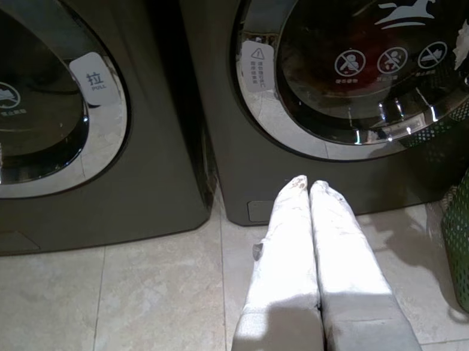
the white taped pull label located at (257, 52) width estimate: 5 cm
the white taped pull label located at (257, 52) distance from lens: 63 cm
